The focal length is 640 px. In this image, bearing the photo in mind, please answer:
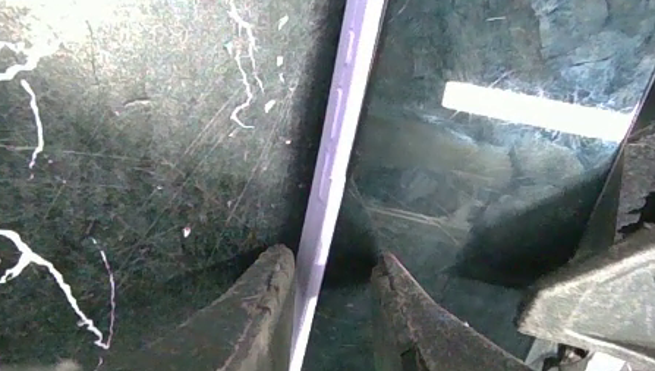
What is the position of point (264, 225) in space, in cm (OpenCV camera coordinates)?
(-1.4, 0.9, 14.1)

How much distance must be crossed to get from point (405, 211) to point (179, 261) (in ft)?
0.174

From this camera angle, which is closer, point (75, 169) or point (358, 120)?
point (75, 169)

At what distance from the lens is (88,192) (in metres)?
0.104

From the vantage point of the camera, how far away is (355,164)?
139 mm

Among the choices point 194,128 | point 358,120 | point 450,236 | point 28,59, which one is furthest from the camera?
point 450,236

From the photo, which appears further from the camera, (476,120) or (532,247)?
(532,247)

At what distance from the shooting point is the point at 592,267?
0.150m

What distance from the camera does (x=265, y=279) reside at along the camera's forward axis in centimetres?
12.1

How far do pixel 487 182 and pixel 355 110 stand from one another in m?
0.041

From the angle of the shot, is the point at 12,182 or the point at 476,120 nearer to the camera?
the point at 12,182

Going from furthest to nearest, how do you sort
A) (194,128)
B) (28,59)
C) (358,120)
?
(358,120) > (194,128) > (28,59)

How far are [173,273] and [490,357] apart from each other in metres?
0.068

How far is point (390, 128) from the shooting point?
0.449 ft

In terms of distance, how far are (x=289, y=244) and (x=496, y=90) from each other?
59 mm

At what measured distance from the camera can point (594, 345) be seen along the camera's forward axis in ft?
0.524

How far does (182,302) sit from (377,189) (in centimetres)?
4.9

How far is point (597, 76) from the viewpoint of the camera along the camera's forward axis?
0.147 m

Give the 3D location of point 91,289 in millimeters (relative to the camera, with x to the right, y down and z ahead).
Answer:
(-42, 19, 113)

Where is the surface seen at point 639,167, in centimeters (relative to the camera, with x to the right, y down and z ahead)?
(8.5, -0.5, 17.0)

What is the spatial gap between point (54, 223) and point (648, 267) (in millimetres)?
130

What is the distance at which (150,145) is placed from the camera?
4.29 inches

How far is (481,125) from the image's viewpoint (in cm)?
14.4
